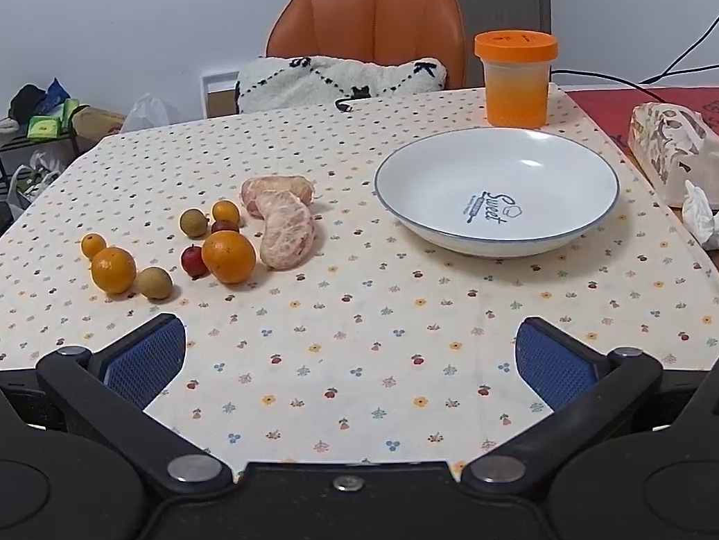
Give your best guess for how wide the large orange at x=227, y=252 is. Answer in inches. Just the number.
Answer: 1.5
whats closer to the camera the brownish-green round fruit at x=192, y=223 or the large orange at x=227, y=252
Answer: large orange
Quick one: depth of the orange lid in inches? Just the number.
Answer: 21.8
